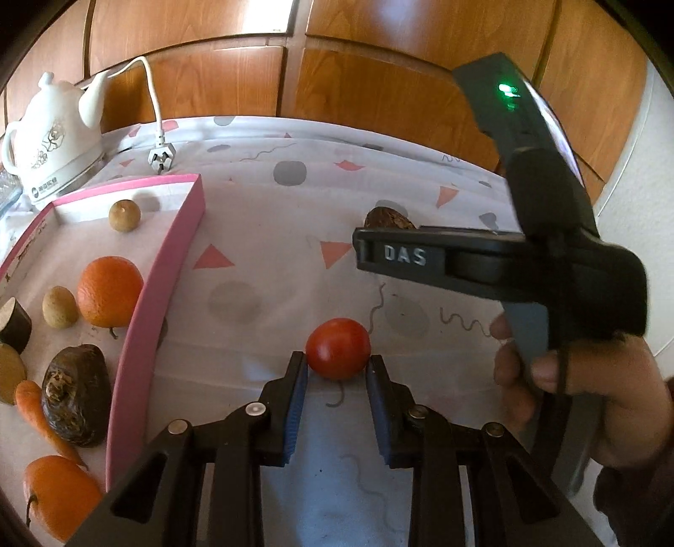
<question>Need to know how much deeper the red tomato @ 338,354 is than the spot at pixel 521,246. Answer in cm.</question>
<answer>4.8</answer>
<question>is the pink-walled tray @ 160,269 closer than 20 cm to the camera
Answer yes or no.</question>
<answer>yes</answer>
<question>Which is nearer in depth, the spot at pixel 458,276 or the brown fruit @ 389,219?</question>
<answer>spot at pixel 458,276</answer>
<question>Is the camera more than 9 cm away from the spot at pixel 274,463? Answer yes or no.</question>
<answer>no</answer>
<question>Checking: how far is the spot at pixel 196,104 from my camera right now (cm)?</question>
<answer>27.1</answer>
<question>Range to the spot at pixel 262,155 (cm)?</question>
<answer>25.9</answer>
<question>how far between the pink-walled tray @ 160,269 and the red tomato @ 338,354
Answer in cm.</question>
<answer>9.5</answer>
